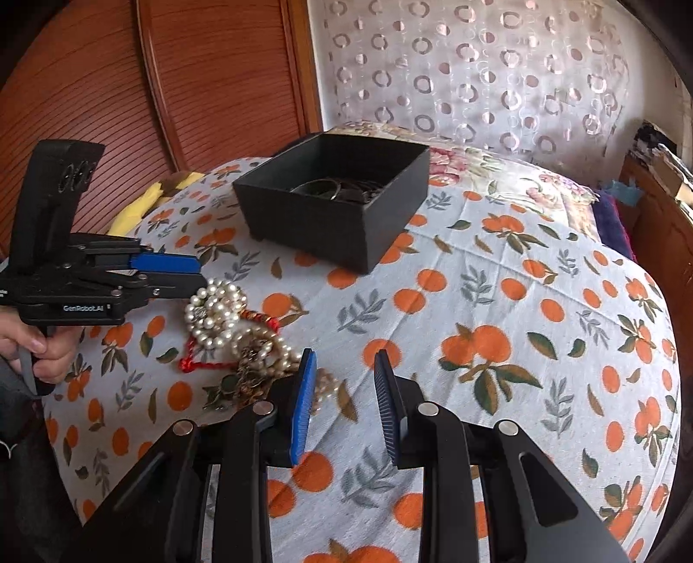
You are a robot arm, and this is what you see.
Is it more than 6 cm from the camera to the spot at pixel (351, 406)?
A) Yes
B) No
A
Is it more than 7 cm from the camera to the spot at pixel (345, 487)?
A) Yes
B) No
A
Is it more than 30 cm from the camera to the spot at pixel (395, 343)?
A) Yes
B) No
B
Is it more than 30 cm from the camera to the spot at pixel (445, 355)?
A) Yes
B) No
B
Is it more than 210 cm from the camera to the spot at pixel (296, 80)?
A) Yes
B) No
B
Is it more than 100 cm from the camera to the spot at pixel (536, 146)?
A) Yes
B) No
A
